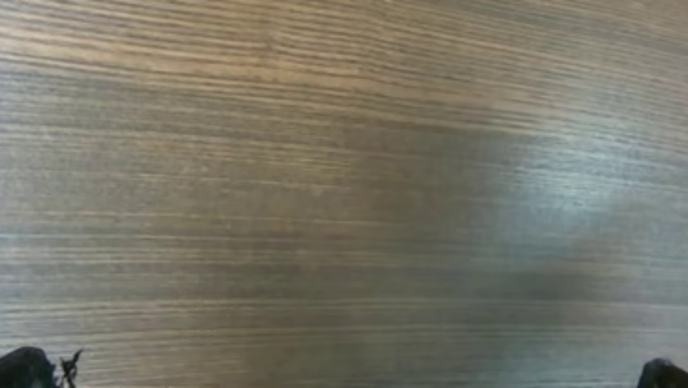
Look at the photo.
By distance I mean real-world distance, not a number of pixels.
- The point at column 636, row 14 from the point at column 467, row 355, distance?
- around 7.4 in
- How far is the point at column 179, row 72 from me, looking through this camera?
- around 9.2 in
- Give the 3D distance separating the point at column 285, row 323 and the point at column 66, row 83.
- around 5.1 in
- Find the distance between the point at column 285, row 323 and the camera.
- around 10.3 in
